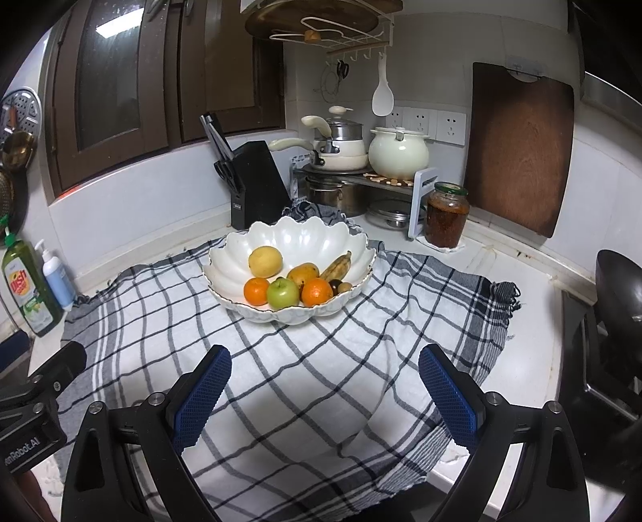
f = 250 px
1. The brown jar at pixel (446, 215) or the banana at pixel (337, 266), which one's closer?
The banana.
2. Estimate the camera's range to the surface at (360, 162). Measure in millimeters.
Approximately 633 mm.
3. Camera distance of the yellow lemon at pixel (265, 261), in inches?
Approximately 16.3 in.
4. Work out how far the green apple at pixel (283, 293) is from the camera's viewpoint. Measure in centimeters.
Approximately 34.5 cm.
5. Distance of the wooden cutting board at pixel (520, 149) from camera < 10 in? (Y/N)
N.
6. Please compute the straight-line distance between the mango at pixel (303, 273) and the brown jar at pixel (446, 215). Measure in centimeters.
Approximately 35.0 cm.
